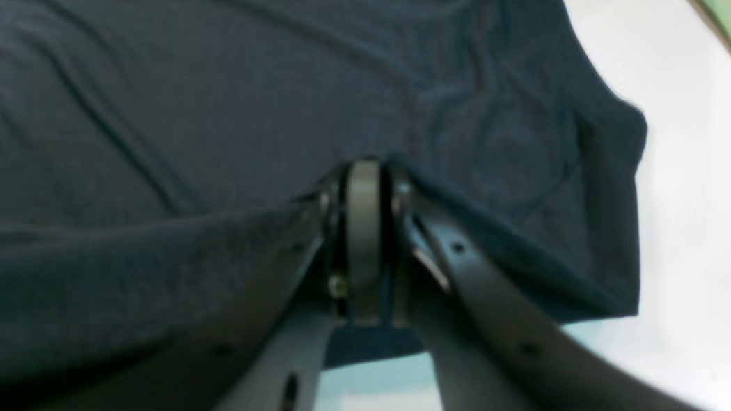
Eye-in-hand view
In this image, the depth of the surface at 519,319 is roughly 62 millimeters.
In this image, the depth of the surface at 347,123 is roughly 236 millimeters.
In this image, the depth of the surface at 292,99 is roughly 247 millimeters.
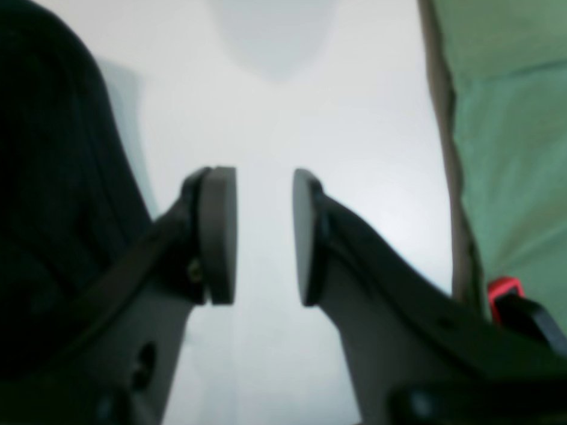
In this image, the depth of the surface at 536,121 is roughly 240 millimeters.
In this image, the depth of the surface at 290,14 is roughly 194 millimeters.
In this image, the depth of the surface at 123,32 is roughly 166 millimeters.
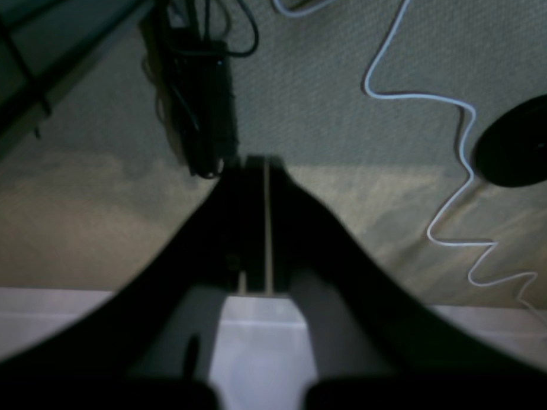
In this image, the depth of the surface at 481,42 is roughly 544 millimeters.
In this image, the depth of the surface at 465,207 is roughly 780 millimeters.
In this image, the depth of the surface at 342,25 is roughly 521 millimeters.
